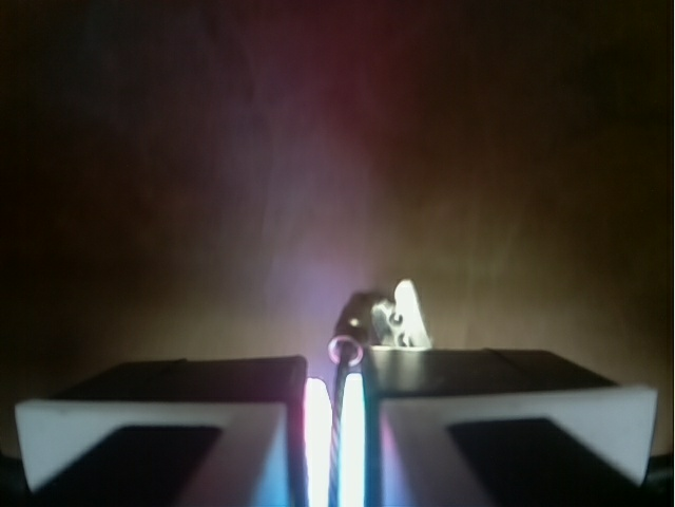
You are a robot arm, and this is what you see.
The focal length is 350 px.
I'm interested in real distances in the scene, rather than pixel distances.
the spot at pixel (360, 269) distance from the spot at pixel (177, 280) = 3.7cm
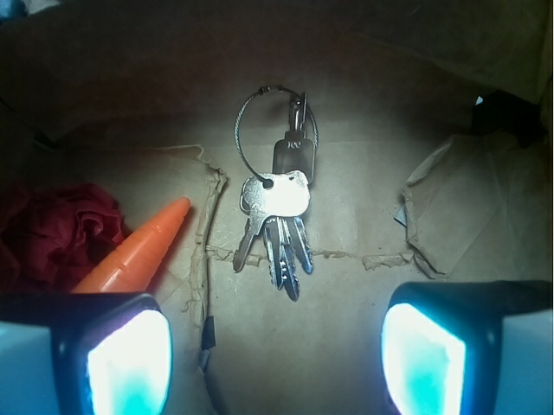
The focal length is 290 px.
the spot at pixel (472, 92) distance from the spot at pixel (334, 290) = 12.8cm
